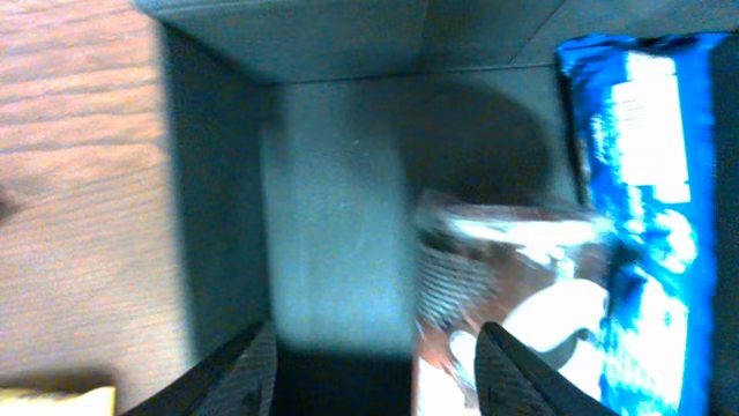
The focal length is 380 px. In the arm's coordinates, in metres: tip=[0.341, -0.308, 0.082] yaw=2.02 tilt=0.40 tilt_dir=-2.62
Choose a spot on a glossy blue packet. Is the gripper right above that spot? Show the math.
Glossy blue packet: at (637, 79)
Spot straight below the gripper: (376, 266)
Gap right in the picture ≈ 0.091 m
Gap up in the picture ≈ 0.077 m
Picture right, in the arm's axes = (cos(yaw), sin(yaw)) = (cos(2.02), sin(2.02)) = (-0.434, 0.901)
Picture up, in the arm's axes = (-sin(yaw), cos(yaw)) = (-0.901, -0.434)
Move = gap right * picture right + gap up * picture up = 0.091 * (-0.434, 0.901) + 0.077 * (-0.901, -0.434) = (-0.109, 0.049) m
Goal = tip + move = (0.341, -0.308) + (-0.109, 0.049) = (0.232, -0.259) m
Distance to move = sqrt((-0.109)^2 + 0.049^2) = 0.120 m
Lined up (within 0.02 m)? 0.120 >= 0.02, so no
